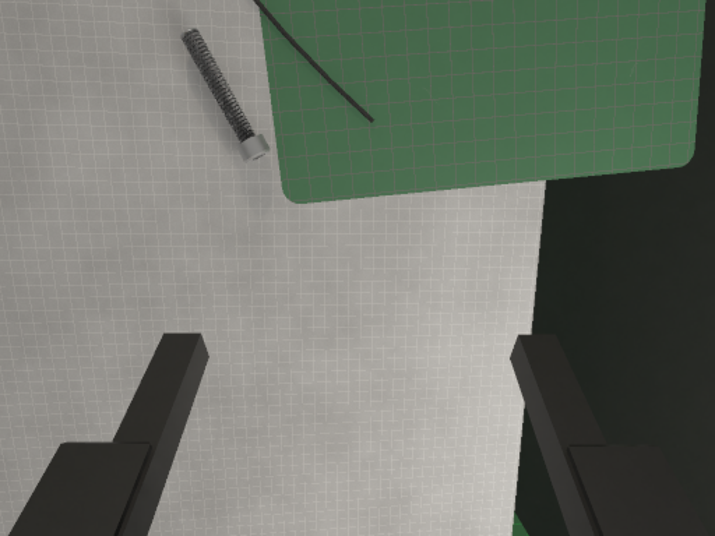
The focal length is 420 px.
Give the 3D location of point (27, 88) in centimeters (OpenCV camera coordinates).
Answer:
(-20.0, -10.9, 25.6)

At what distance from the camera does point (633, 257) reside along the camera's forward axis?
0.689 m

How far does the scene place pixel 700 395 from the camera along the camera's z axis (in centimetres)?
57.1

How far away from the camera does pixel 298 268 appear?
0.294 m

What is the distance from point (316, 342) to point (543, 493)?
93.5 centimetres

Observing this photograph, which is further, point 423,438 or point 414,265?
point 423,438

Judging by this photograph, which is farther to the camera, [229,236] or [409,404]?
[409,404]

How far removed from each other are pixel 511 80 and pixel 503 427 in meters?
0.259

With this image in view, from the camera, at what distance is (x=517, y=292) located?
31.3 centimetres

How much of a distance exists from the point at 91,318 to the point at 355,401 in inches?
7.64

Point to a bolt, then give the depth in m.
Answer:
(225, 97), 0.254 m

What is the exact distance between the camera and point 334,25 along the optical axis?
0.265m

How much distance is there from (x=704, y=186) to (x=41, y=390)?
2.490ft

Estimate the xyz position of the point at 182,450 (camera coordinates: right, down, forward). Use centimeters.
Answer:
(-13.0, 13.5, 31.3)

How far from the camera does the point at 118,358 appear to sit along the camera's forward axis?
0.294 meters

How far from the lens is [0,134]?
0.259 metres

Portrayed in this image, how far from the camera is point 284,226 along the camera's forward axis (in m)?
0.287
